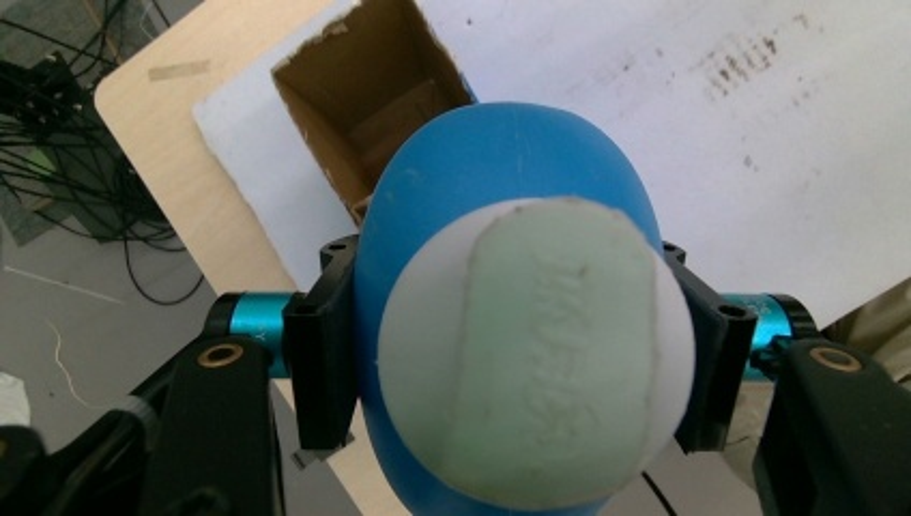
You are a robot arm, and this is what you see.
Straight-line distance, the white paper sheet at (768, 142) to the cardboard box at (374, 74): 347 mm.
